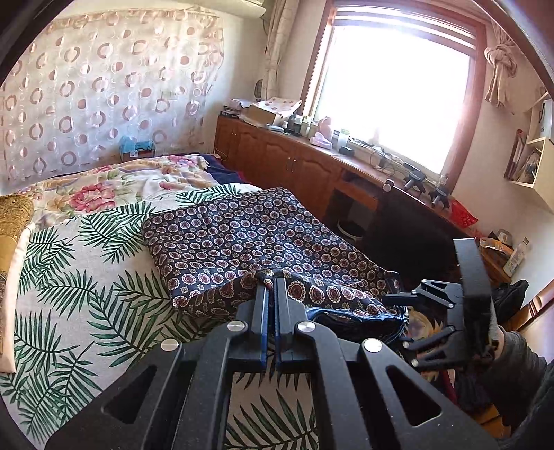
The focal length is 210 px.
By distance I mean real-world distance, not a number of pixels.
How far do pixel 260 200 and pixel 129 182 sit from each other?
33.50 inches

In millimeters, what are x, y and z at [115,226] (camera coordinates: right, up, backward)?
(-249, 12, -278)

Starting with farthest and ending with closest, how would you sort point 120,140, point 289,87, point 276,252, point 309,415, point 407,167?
point 289,87, point 120,140, point 407,167, point 276,252, point 309,415

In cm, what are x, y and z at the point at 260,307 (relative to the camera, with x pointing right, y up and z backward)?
(-0.5, -3.3, -9.1)

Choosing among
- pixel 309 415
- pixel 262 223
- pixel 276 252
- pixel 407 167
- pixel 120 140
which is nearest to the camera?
pixel 309 415

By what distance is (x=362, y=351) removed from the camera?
0.061 metres

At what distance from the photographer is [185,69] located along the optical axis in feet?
4.416

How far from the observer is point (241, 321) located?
80 millimetres

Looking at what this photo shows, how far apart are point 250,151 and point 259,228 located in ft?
5.092

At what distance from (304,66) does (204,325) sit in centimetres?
208.4

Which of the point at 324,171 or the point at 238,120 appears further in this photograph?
the point at 238,120

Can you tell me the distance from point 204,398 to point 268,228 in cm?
30.0

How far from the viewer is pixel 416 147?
1.224 m

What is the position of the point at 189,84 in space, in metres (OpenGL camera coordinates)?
(-0.725, 1.322, -1.466)

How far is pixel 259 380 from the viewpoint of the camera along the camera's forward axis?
0.177 m

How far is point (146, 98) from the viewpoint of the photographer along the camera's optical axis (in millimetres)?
1306

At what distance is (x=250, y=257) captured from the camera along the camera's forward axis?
0.928ft

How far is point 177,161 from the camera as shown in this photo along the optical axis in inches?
46.21

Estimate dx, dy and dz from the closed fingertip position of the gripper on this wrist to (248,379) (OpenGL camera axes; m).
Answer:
(-0.023, -0.109, -0.045)

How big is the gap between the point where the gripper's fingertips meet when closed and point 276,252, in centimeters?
17.2

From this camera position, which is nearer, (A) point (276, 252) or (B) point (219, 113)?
(A) point (276, 252)

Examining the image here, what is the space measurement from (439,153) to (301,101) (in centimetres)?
124.2

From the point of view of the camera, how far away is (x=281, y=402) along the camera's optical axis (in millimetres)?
162

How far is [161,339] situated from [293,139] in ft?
4.885

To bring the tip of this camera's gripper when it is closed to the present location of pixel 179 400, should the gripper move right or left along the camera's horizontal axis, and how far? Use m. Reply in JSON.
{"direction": "left", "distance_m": 0.029}

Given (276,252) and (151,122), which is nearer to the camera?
(276,252)

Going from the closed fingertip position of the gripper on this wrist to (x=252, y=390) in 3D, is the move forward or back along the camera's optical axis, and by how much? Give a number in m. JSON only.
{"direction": "forward", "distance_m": 0.036}
